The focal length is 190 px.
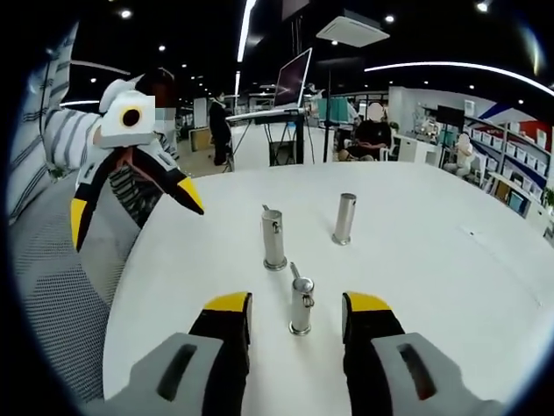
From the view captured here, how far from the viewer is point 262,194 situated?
1.245 ft

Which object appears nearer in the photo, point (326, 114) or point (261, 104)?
point (326, 114)

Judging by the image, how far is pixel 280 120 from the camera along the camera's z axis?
646 mm

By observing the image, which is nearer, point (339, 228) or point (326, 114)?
point (339, 228)

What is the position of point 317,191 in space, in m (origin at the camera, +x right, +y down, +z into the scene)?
(0.086, -0.035, 0.387)

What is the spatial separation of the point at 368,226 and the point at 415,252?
87 mm

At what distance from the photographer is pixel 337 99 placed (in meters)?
1.541

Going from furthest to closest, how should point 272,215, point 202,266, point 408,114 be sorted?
point 408,114, point 202,266, point 272,215

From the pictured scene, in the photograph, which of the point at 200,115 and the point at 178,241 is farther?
the point at 200,115

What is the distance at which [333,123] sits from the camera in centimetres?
166.1

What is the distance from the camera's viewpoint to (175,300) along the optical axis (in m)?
0.154

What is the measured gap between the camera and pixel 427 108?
11.377 feet

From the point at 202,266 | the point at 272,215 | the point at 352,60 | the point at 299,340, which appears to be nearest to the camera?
the point at 299,340

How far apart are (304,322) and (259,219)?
0.193 m

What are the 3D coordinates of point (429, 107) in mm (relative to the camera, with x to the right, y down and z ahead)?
(4372, -2986, 3381)

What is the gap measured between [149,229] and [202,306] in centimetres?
20.4

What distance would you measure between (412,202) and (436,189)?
0.685ft

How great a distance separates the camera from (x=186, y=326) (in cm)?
13.0

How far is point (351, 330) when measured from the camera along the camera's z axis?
0.222 ft

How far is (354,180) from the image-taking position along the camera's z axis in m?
0.450

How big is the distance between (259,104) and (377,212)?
5.669 meters

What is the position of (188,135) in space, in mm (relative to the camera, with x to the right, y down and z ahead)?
(-2544, -2052, 4555)

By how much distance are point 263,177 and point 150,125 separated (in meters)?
0.326
